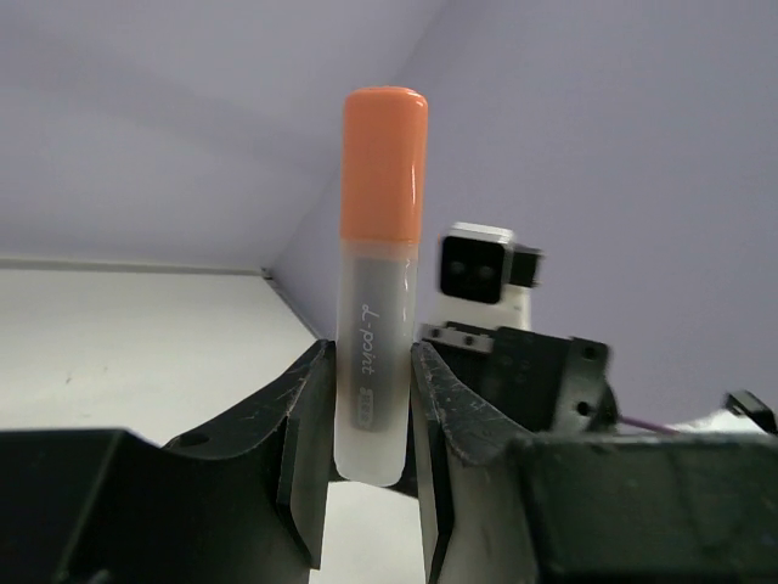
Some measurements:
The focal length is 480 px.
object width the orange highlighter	2.1cm.
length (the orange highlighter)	11.7cm.
